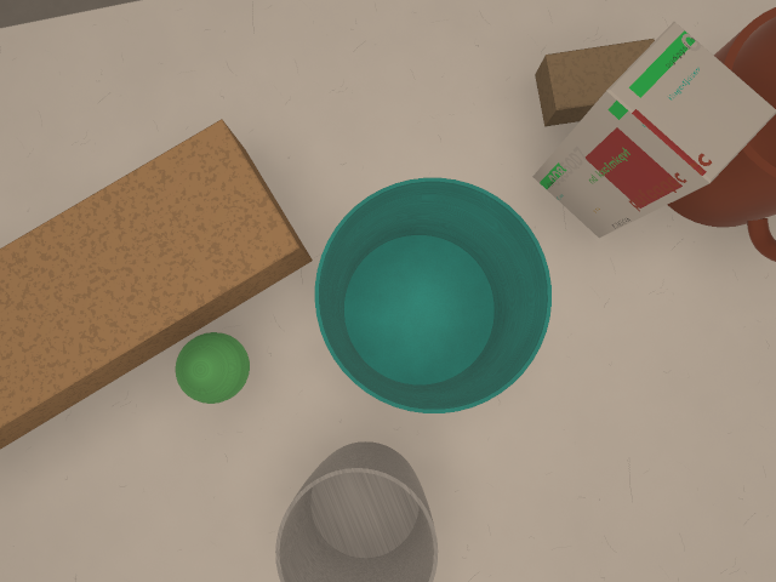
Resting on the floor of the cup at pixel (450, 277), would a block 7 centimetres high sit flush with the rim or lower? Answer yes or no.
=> yes
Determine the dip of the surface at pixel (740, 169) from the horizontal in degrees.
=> 90
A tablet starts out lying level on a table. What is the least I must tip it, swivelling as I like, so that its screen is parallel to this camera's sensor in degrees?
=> 5
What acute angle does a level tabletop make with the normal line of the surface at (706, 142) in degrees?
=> 90
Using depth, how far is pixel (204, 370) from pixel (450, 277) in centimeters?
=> 15
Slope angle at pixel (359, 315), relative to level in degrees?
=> 0
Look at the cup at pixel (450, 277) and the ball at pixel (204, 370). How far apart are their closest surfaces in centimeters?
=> 6
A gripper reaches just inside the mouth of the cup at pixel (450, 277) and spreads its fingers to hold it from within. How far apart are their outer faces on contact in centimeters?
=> 9
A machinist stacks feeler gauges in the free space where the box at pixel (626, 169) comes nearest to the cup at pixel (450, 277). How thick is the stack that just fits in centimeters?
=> 6
